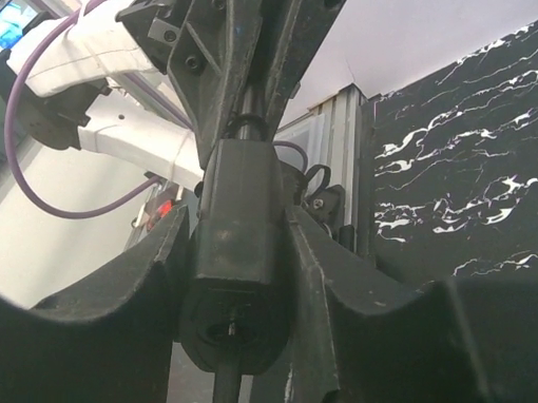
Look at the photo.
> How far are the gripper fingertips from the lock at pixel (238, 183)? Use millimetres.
25 mm
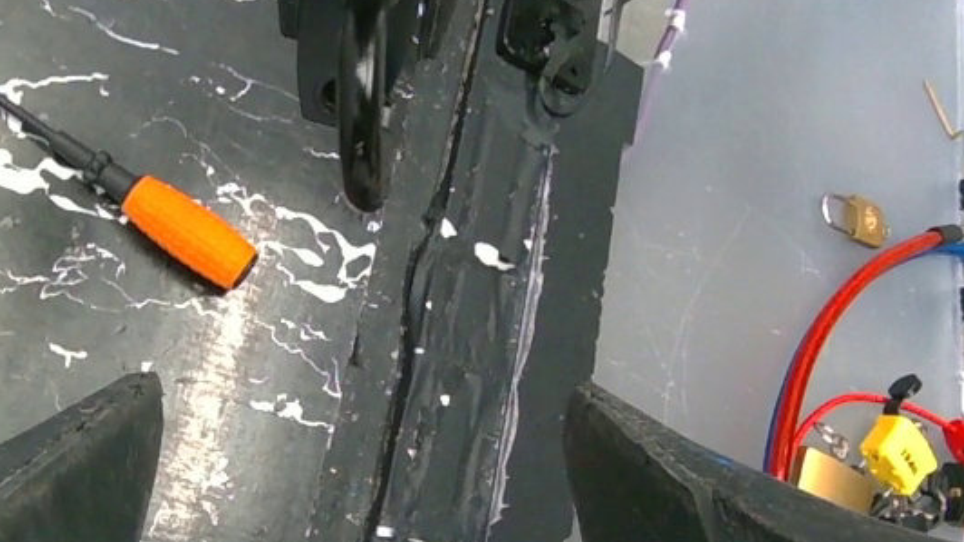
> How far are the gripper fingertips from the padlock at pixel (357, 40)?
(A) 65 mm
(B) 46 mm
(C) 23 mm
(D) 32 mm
A
